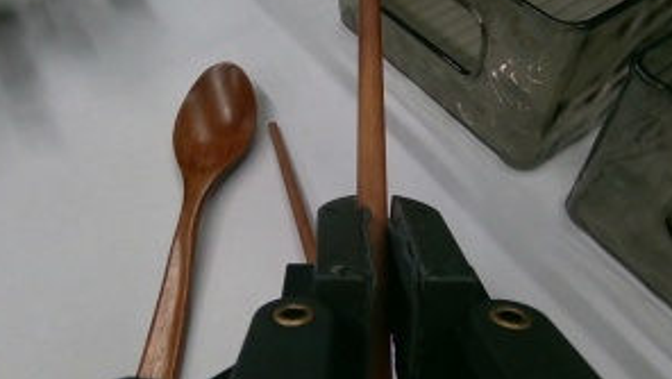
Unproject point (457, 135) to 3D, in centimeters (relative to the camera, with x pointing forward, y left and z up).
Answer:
(23.4, -5.7, 2.6)

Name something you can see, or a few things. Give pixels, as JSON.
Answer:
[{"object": "chopstick", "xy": [371, 98]}]

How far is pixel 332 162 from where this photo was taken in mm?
233

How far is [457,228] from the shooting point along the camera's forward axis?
0.206m

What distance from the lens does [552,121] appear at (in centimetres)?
19.6

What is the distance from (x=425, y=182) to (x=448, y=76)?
5.0 cm

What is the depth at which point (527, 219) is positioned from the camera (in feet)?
0.672

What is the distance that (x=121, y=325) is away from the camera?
0.639 ft

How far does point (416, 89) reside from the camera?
0.834 feet

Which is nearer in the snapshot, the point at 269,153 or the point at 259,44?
the point at 269,153

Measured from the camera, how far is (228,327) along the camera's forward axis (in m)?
0.190

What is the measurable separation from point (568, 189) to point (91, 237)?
0.694 ft

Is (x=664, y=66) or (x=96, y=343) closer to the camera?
(x=664, y=66)

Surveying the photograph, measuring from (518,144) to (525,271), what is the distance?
5.4 cm

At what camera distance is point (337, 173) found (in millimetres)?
229

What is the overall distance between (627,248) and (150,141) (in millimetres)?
220

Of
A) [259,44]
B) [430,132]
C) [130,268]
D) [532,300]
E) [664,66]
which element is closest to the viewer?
[664,66]

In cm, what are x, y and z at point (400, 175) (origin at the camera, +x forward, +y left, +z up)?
(22.4, -2.9, 0.6)
